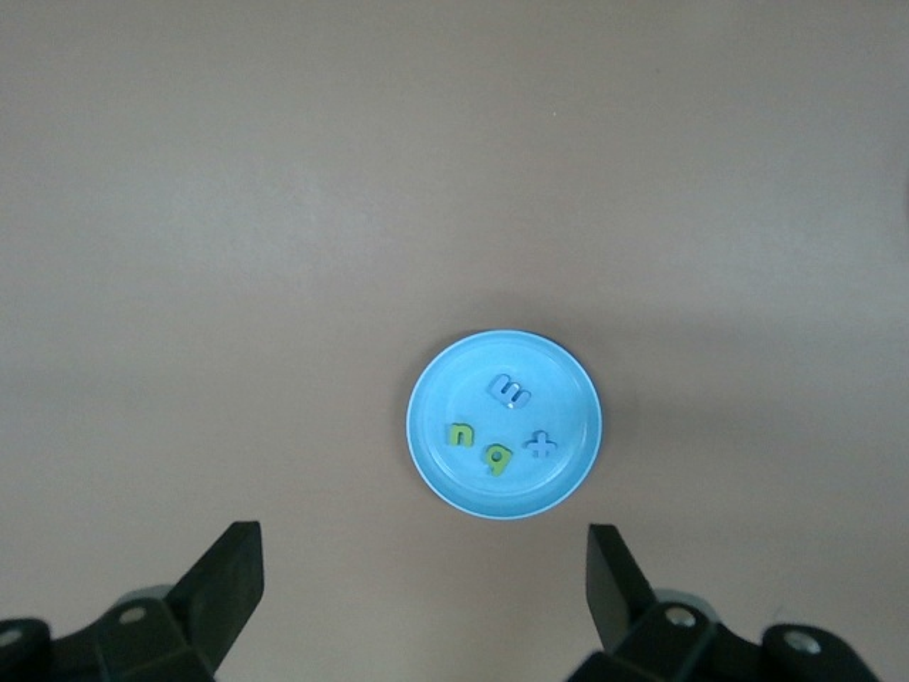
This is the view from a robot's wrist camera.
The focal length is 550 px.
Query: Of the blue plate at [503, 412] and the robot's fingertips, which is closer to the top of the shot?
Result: the blue plate at [503, 412]
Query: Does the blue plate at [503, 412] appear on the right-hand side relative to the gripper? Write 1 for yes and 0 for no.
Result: 1
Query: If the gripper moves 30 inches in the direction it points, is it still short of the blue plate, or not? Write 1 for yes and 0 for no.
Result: 0
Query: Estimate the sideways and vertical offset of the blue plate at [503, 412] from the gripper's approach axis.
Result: 2.2 inches right, then 1.7 inches down
